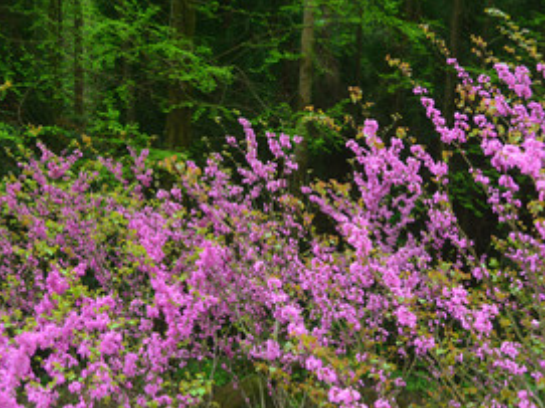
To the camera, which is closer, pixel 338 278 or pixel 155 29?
pixel 338 278

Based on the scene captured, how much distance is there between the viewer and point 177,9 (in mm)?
8744

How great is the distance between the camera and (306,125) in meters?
9.22

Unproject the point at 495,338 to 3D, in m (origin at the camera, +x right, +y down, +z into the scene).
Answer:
(1.49, 0.91, 5.59)

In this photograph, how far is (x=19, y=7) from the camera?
9860 mm

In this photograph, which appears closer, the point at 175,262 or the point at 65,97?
the point at 175,262

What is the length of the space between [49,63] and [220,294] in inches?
251

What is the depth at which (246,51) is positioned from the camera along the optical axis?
11092 mm

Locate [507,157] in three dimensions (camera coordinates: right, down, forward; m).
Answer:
(1.00, -0.21, 3.53)

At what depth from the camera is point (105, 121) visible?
9019 mm

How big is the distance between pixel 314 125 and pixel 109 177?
8.82ft

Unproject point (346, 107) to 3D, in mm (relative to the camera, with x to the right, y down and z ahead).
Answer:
(1171, -1580, 12694)

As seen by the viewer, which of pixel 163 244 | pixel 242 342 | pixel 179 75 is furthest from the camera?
pixel 179 75

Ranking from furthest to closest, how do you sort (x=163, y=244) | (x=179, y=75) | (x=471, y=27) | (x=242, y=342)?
(x=471, y=27), (x=179, y=75), (x=163, y=244), (x=242, y=342)

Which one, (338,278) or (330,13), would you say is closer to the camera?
(338,278)

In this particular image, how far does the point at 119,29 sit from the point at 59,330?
5761 millimetres

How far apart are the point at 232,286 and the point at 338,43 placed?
298 inches

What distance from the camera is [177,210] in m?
5.23

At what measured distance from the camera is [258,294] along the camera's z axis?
441cm

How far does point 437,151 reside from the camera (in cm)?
1348

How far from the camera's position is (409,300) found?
3.86 meters

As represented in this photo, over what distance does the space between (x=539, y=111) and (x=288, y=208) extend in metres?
1.88

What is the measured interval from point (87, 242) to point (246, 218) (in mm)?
1442
